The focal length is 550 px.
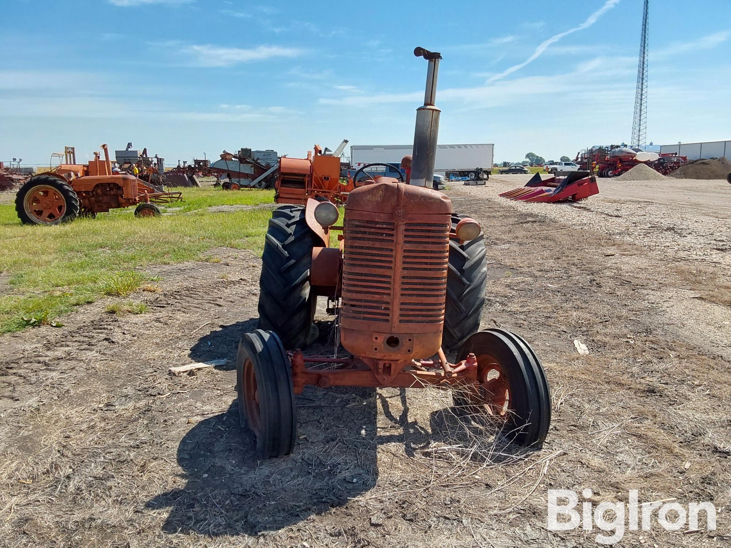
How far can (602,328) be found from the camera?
5681 millimetres

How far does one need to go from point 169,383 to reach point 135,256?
551 centimetres

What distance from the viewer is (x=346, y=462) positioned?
319 centimetres

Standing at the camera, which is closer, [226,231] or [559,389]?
[559,389]

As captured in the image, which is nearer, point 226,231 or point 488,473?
point 488,473

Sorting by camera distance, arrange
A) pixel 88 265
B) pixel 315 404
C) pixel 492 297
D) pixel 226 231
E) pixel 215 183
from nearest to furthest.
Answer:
pixel 315 404 → pixel 492 297 → pixel 88 265 → pixel 226 231 → pixel 215 183

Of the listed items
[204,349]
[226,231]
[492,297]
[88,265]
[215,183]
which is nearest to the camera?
[204,349]

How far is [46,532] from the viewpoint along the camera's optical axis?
256 centimetres

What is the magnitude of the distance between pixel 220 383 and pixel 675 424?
3267 mm

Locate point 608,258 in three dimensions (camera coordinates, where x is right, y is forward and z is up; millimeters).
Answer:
(4124, 9306, 257)

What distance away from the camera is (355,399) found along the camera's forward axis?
13.4 ft

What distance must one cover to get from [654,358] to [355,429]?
9.45 ft

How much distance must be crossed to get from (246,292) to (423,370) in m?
4.18

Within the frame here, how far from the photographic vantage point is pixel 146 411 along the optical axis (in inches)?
149

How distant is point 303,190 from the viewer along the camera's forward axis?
7.57 meters

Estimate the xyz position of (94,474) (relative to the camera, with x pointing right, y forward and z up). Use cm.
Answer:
(-149, 302, -110)

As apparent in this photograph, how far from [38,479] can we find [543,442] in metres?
2.89

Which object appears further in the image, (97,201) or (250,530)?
(97,201)

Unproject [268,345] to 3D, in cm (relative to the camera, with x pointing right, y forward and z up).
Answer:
(-58, 326, -42)

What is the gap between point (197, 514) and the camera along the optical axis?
2.70m

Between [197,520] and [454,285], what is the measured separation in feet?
7.86

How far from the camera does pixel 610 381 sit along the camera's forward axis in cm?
440

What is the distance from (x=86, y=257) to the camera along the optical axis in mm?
9084
